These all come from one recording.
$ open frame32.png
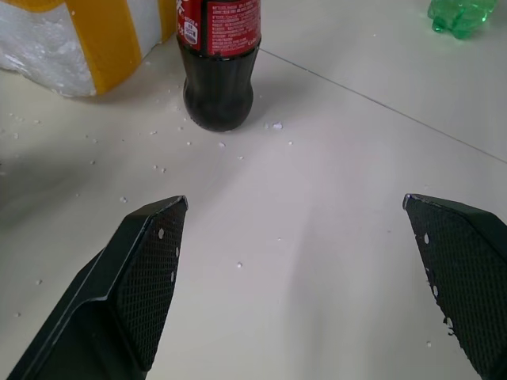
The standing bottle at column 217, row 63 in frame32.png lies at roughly 20.7 cm from the camera.
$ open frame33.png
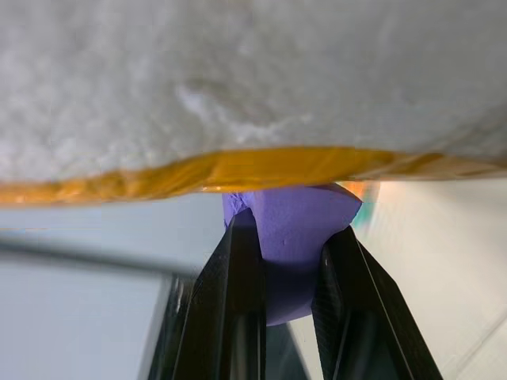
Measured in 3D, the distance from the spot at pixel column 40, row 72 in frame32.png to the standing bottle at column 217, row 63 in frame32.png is 13.2 cm.
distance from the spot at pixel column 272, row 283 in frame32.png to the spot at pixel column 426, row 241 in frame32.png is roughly 13.8 cm
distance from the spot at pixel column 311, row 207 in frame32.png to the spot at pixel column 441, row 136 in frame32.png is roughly 16.8 cm
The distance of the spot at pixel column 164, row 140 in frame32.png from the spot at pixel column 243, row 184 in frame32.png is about 7.6 cm.
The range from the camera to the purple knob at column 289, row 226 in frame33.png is 6.7 cm.
